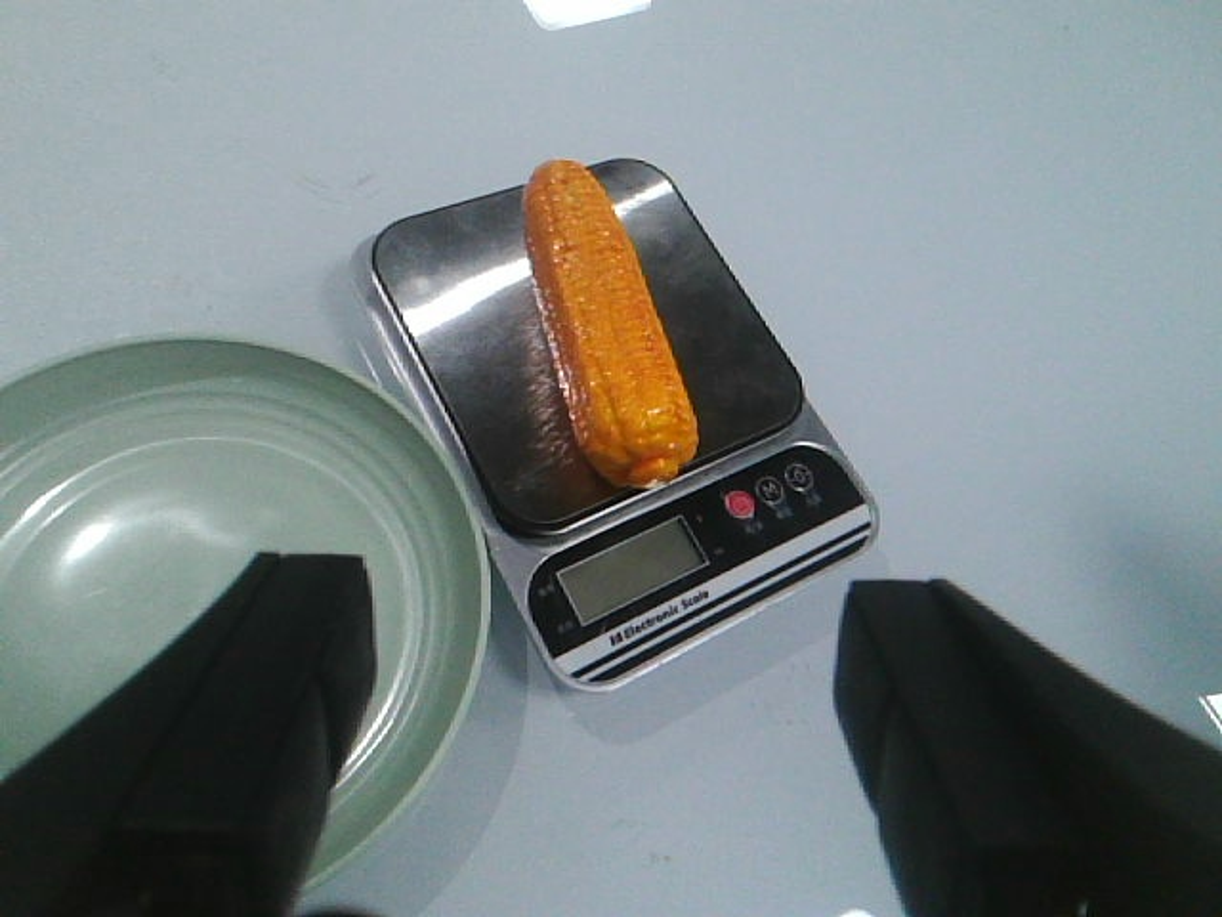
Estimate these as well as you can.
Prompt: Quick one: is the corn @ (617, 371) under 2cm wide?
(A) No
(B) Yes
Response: A

